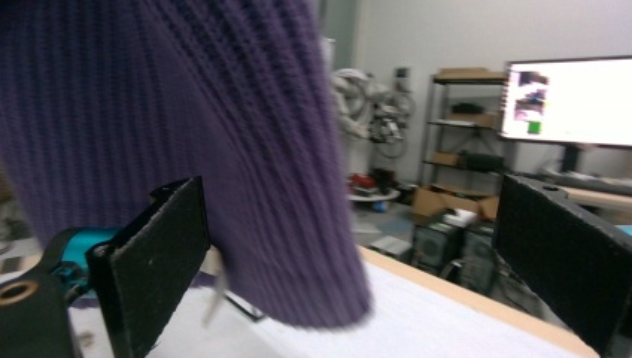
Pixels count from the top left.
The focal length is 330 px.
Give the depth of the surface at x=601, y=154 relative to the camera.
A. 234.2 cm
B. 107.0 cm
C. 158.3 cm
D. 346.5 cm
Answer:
A.
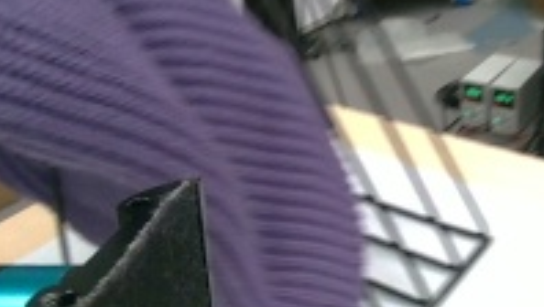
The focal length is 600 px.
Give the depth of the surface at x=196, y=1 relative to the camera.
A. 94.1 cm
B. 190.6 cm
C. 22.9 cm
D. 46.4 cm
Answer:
C.
